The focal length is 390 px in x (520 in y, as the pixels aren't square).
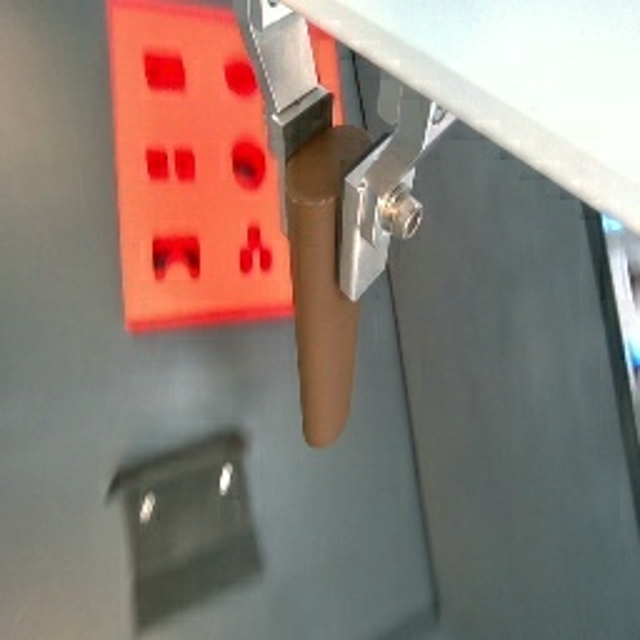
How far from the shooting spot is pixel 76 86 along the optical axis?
39.1cm

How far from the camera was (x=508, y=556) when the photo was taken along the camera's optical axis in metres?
0.426

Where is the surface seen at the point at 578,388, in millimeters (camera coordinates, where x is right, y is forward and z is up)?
(269, 390, -52)

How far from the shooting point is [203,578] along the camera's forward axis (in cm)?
38.3

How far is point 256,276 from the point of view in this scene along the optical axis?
385 mm

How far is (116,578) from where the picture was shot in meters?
0.365

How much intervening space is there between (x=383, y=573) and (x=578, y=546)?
204 millimetres

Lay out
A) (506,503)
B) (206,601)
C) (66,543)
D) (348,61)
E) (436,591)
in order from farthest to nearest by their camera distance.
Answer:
(348,61) → (436,591) → (506,503) → (206,601) → (66,543)

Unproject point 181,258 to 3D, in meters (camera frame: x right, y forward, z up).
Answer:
(-0.125, 0.369, 0.044)

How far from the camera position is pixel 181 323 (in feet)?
1.327

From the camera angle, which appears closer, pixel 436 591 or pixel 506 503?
pixel 506 503

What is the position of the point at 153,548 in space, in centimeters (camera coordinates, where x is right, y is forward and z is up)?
(-15.3, 37.2, -16.5)

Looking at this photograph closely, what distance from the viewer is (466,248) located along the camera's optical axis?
441mm

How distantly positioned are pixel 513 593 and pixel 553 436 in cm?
14.0

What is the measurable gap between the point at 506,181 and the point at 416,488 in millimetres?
288

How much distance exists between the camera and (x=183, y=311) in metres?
0.359

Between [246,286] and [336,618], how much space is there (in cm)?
29.5

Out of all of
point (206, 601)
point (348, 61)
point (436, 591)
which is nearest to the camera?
point (206, 601)

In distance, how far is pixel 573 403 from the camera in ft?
1.288

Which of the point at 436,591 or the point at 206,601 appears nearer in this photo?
the point at 206,601

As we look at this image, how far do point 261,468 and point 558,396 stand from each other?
12.44 inches

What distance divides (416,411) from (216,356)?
0.241 meters

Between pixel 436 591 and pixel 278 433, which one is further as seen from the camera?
pixel 436 591
